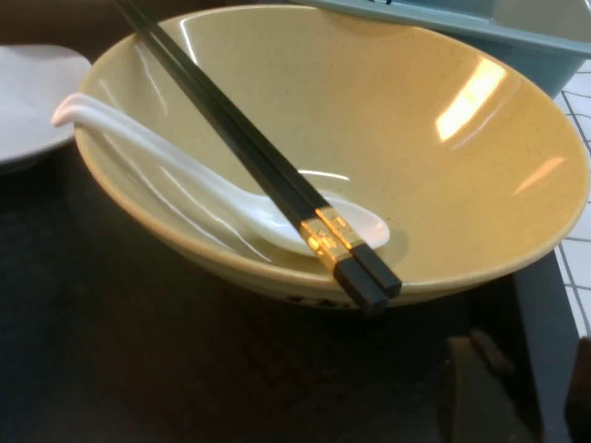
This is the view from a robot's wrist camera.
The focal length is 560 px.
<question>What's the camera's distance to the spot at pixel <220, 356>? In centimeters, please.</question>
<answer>approximately 24.2 centimetres</answer>
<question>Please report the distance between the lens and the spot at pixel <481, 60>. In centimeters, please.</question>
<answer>approximately 29.3 centimetres</answer>
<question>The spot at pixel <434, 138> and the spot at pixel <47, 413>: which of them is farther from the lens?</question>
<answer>the spot at pixel <434, 138></answer>
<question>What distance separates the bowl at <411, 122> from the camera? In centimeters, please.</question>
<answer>approximately 31.5 centimetres</answer>
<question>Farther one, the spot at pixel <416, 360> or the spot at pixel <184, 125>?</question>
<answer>the spot at pixel <184, 125></answer>
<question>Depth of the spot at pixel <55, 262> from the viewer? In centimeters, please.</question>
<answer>approximately 27.2 centimetres</answer>
